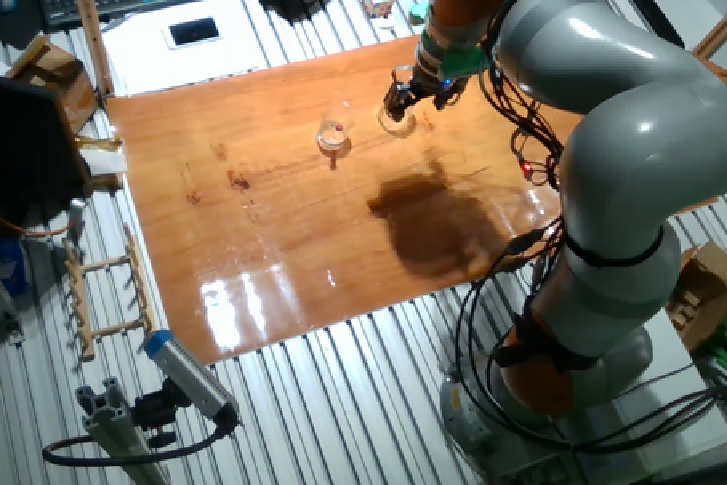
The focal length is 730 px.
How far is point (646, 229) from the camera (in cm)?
74.7
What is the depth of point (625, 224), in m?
0.737
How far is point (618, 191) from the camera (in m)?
0.707
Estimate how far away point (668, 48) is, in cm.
79.3
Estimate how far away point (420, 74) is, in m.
1.211
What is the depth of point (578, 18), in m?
0.826
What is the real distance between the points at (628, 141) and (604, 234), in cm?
10.8
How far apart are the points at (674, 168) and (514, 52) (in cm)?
25.1
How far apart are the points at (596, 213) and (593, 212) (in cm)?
0.3
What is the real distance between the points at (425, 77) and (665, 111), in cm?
53.1
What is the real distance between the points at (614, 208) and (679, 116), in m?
0.108
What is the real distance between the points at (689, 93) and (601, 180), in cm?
12.3
